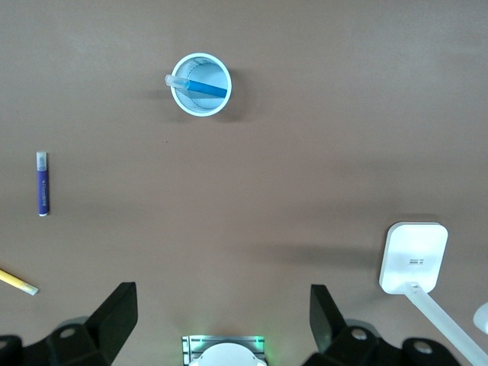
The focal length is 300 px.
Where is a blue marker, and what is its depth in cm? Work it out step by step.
Location: (43, 182)
Edge pixels: (41, 151), (44, 215)
Apparent size = √((44 - 41)² + (215 - 151)²) = 64 px
Physical size ≈ 13.0 cm
Distance from the camera = focal length · physical size / apparent size = 300 · 13.0 / 64 = 60.9 cm
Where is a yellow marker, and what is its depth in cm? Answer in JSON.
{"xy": [19, 285], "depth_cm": 63.9}
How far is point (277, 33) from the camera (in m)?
0.50
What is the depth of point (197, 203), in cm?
59.5
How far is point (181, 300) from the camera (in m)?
0.67
